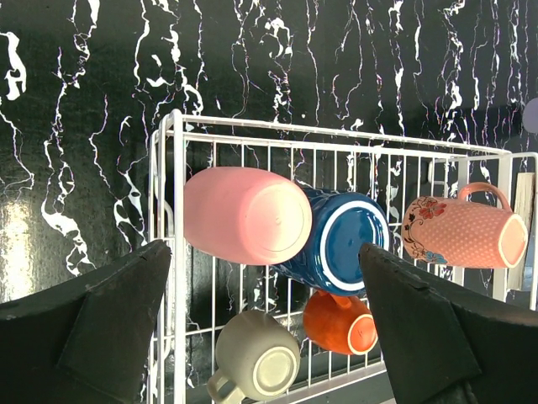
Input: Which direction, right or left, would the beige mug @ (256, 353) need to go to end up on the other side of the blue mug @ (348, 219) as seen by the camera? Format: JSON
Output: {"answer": "right"}
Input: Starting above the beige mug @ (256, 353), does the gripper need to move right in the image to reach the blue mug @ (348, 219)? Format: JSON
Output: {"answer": "yes"}
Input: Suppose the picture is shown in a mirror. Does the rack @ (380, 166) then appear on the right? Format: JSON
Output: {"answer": "no"}
